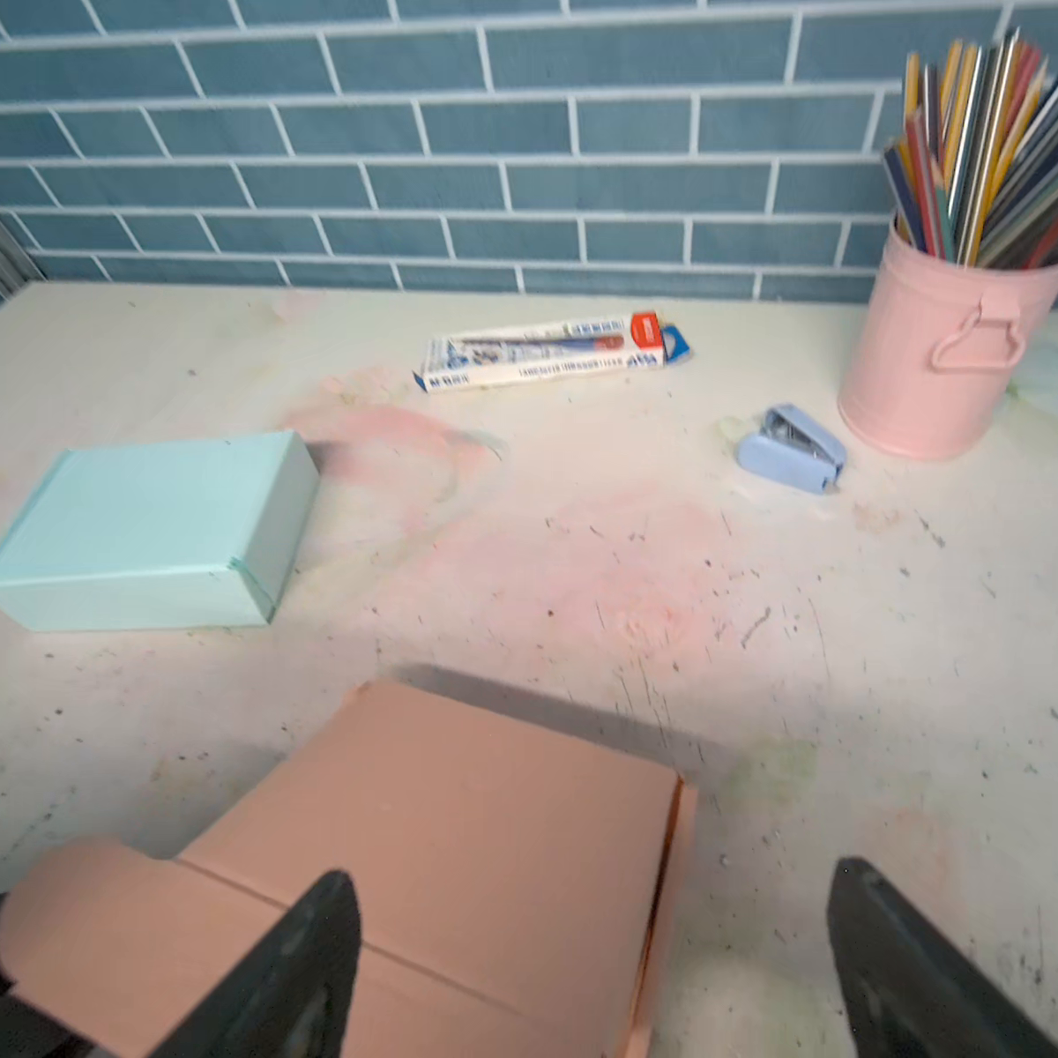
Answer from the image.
(1) Should a person facing the camera turn right to look at the box at (152, 534)?
Solution: yes
(2) Which way does the box at (152, 534) travel if it's shoved outward, away from the photo's middle, left or right?
Solution: left
